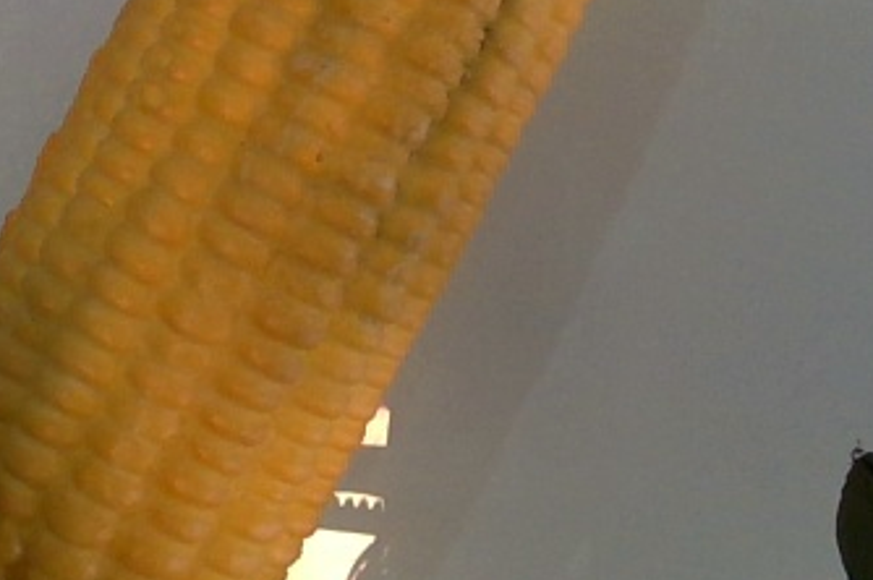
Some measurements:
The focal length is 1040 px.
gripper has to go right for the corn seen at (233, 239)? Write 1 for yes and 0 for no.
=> 0
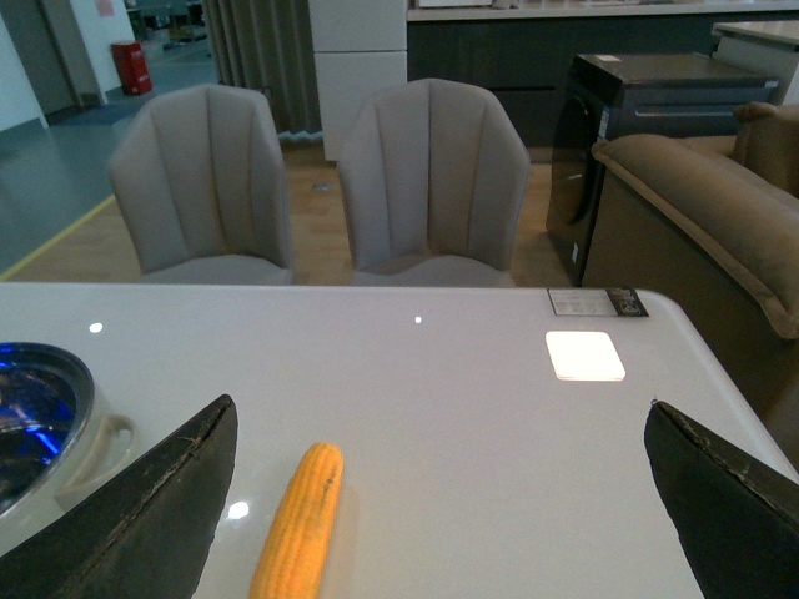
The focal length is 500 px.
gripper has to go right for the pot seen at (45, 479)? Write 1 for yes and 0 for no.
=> 0
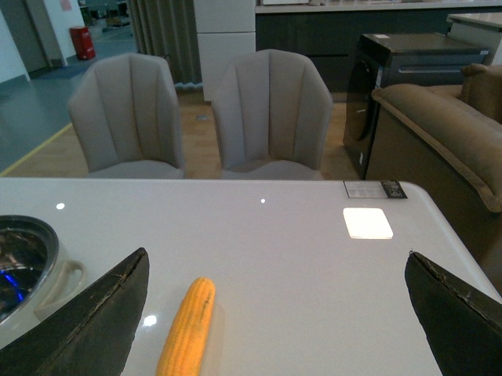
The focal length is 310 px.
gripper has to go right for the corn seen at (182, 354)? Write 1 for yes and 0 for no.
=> 0
